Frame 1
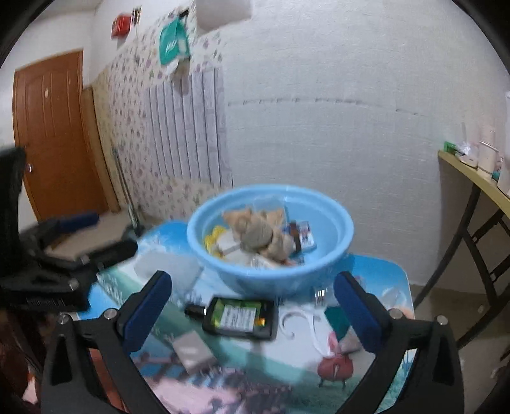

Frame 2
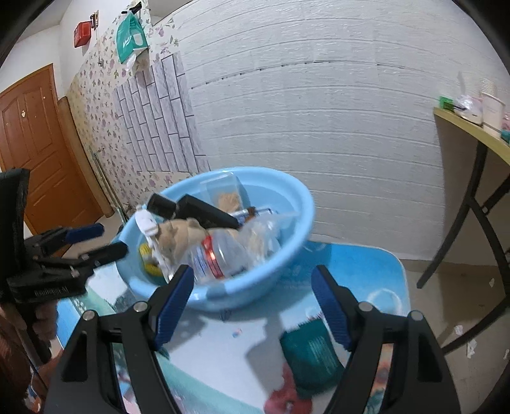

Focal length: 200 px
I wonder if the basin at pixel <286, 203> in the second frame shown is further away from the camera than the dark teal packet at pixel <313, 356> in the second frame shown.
Yep
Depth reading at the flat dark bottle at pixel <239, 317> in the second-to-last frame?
That's 223 mm.
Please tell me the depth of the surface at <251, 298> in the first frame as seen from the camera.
The camera is 271 mm from the surface at <251, 298> in the first frame.
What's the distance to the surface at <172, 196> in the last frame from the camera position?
Estimated at 312 mm.
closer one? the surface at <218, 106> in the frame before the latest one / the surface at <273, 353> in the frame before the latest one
The surface at <273, 353> in the frame before the latest one is nearer.
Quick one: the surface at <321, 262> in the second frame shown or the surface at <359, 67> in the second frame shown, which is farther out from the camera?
I think the surface at <359, 67> in the second frame shown.
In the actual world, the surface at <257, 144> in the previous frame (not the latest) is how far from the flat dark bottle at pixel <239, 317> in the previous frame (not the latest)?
Straight line: 708 mm.
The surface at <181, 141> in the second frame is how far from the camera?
About 831 mm from the camera.
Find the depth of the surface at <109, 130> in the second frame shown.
Looks like 1008 mm.
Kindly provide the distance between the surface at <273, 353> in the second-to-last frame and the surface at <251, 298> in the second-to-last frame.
That's roughly 93 mm.
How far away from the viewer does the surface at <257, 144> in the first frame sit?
Roughly 787 mm from the viewpoint.
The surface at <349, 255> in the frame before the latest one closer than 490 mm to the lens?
Yep
